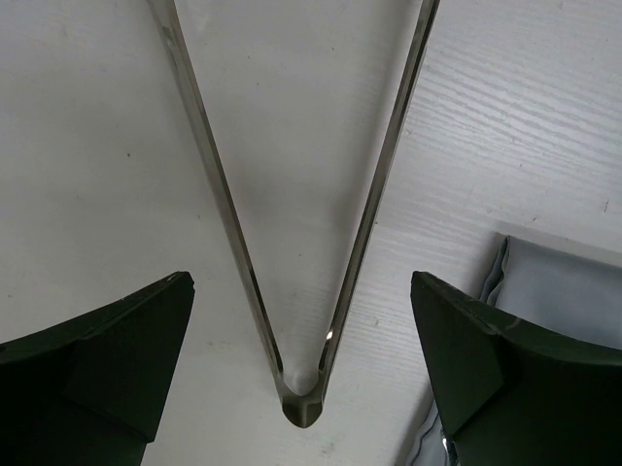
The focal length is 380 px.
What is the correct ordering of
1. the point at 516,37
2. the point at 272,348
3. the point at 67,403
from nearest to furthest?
the point at 67,403, the point at 516,37, the point at 272,348

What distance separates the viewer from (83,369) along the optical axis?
8.0 centimetres

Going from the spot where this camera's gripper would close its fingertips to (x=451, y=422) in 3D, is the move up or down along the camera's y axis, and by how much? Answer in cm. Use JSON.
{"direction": "down", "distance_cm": 3.5}

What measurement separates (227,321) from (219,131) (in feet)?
0.325

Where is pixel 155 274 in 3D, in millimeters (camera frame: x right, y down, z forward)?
(-83, 19, 199)

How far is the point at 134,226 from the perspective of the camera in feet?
0.631

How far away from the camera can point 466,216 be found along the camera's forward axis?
0.612 feet

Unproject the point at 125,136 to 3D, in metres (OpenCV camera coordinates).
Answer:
(-0.090, -0.049, 0.180)

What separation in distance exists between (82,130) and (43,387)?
0.150 m

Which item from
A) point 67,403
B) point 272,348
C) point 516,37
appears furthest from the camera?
point 272,348

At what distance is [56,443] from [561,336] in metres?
0.106

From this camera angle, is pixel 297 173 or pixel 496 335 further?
pixel 297 173

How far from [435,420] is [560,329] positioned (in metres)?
0.082

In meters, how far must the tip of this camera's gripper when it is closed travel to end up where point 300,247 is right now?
0.045

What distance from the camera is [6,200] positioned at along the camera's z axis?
19.1cm

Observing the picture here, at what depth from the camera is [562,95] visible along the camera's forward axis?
170 millimetres

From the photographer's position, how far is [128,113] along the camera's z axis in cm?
17.8

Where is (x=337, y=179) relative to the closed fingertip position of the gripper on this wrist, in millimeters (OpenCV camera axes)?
(17, -45, 34)

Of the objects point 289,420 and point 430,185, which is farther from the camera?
point 289,420

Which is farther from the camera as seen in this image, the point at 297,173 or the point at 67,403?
the point at 297,173

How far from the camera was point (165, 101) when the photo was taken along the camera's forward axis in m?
0.176

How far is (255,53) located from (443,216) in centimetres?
11.6

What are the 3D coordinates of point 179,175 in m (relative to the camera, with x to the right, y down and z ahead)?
(-0.065, -0.031, 0.185)

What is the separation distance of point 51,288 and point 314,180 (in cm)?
15.3

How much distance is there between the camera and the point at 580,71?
0.167 meters

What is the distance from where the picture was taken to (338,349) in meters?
0.208

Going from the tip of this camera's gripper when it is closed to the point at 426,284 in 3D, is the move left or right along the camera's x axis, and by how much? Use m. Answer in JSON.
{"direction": "right", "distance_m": 0.043}
